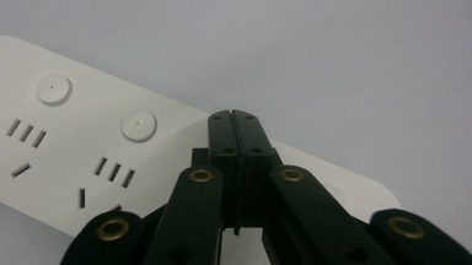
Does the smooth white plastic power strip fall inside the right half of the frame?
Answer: No
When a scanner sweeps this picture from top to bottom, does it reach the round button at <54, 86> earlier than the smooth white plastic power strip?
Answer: Yes
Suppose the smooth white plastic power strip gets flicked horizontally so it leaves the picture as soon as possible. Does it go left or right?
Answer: Left
